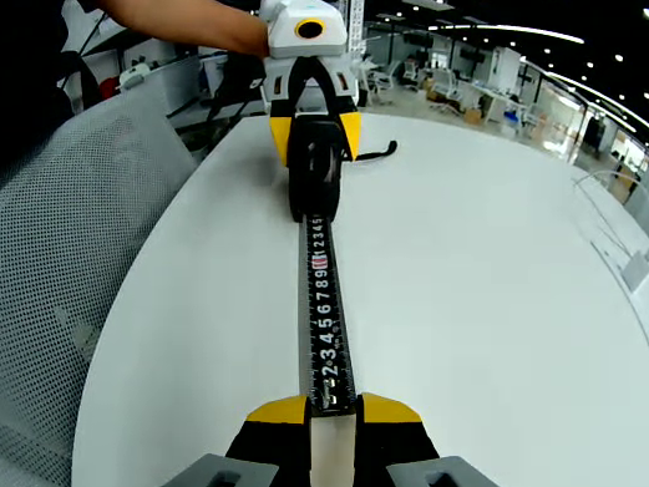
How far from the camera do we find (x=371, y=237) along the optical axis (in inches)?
8.86

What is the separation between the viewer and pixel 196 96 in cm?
123.5

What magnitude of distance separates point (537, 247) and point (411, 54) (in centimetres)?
583.0

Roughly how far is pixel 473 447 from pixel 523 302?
0.427 ft

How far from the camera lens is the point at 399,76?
447.7 centimetres

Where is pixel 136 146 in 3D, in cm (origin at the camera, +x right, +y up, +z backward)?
(-22.8, 12.3, -24.6)

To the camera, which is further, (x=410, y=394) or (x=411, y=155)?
(x=411, y=155)

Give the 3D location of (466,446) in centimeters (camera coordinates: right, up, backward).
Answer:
(8.0, -11.3, -9.9)

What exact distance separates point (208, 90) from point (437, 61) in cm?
512.0

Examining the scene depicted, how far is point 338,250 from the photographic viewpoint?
212 mm

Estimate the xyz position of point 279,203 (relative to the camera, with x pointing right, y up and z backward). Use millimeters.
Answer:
(-45, 40, -262)

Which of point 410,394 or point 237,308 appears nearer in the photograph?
point 410,394

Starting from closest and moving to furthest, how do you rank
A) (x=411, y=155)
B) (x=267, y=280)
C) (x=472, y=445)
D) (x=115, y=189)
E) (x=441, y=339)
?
(x=472, y=445)
(x=441, y=339)
(x=267, y=280)
(x=115, y=189)
(x=411, y=155)

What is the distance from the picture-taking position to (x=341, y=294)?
0.591 ft

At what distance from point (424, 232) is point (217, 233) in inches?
7.46

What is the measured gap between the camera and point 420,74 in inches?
162.78

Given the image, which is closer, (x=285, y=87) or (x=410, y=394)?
(x=410, y=394)

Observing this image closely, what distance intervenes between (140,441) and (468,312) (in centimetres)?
24.0

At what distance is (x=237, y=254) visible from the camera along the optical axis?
8.20 inches

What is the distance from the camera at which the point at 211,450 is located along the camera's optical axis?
10.0 centimetres

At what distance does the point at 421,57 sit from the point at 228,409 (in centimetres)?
606.4

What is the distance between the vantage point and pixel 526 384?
0.397 ft

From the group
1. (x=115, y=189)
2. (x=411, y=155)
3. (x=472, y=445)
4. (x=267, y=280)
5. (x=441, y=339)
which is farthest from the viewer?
(x=411, y=155)
